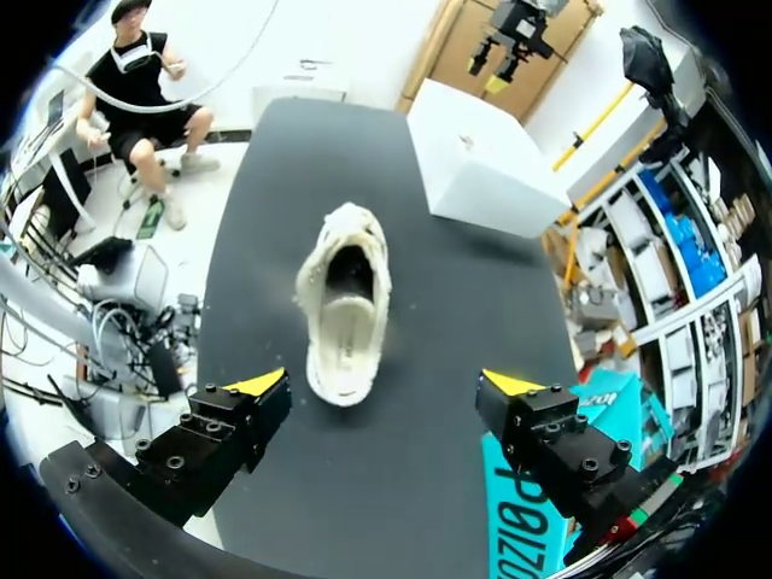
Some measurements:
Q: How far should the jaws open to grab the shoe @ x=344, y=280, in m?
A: 0.09 meters
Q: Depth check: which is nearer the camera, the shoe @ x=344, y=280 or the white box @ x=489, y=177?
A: the shoe
